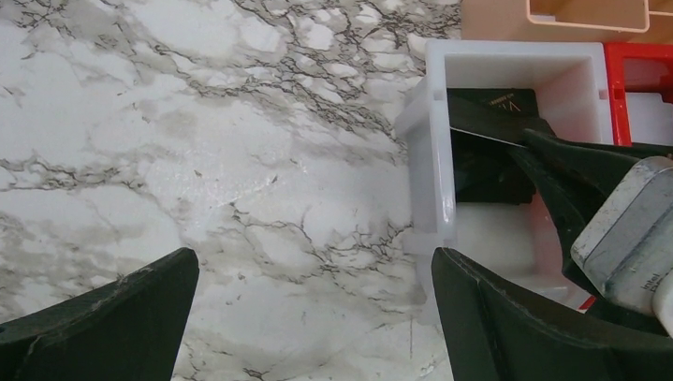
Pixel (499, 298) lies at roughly 94 millimetres from the camera.
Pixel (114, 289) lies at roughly 99 millimetres from the camera.
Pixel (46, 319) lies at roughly 80 millimetres from the camera.
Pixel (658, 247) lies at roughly 118 millimetres from the camera.
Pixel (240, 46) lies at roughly 310 millimetres from the camera.
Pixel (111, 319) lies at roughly 89 millimetres from the camera.
